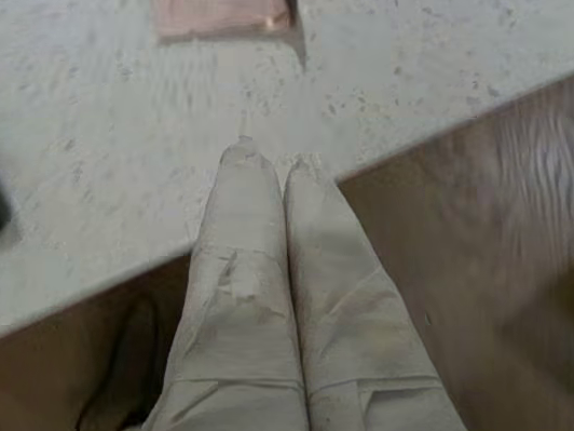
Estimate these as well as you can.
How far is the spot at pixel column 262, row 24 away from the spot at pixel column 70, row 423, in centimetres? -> 110.0 centimetres.
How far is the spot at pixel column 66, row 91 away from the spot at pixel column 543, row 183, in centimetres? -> 106.5 centimetres.
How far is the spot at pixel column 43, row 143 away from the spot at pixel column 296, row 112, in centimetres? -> 10.9 centimetres.
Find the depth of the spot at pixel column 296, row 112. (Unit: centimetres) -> 28.6 centimetres.
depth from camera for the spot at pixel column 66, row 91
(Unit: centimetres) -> 28.8 centimetres.
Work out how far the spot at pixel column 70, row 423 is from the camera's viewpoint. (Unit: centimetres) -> 120.7 centimetres.
